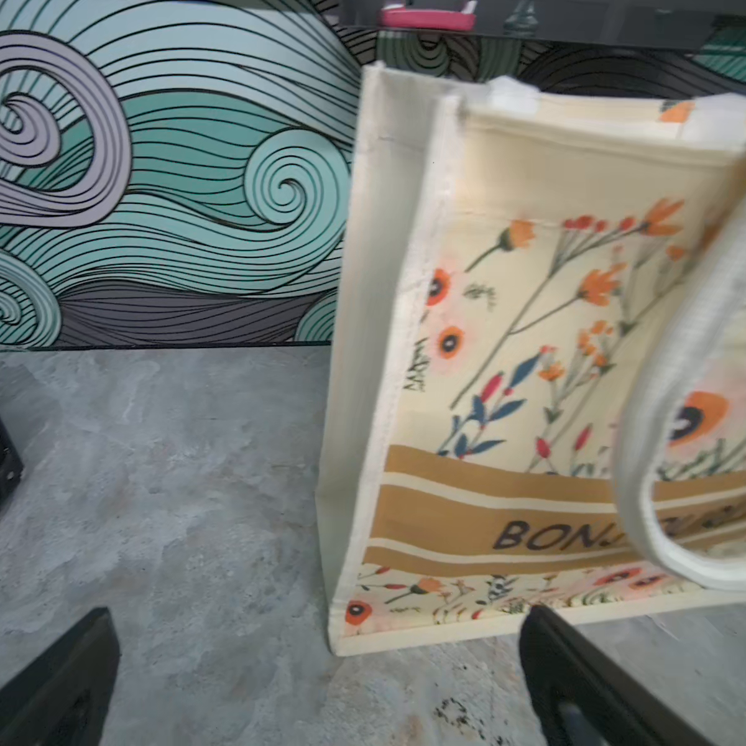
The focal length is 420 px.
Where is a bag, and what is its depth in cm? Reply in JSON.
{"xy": [535, 490], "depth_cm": 22.4}
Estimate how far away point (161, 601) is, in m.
0.319
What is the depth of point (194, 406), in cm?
48.9
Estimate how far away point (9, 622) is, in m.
0.299
